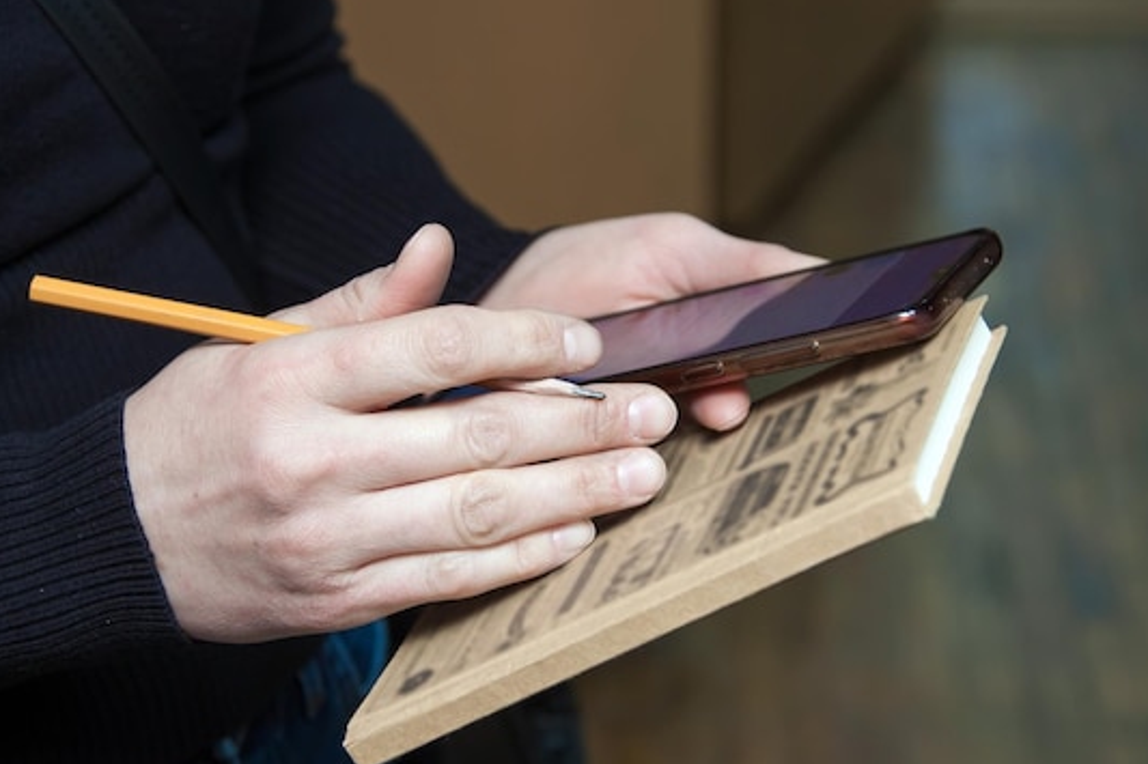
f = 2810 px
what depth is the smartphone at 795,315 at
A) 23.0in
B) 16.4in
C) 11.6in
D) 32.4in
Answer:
D
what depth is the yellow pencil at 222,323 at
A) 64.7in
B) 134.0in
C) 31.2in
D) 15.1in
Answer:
C
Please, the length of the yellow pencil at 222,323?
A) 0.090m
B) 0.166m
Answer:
B
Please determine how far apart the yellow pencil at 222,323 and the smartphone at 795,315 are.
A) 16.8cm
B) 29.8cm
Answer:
A
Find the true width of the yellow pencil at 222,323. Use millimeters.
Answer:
7mm.
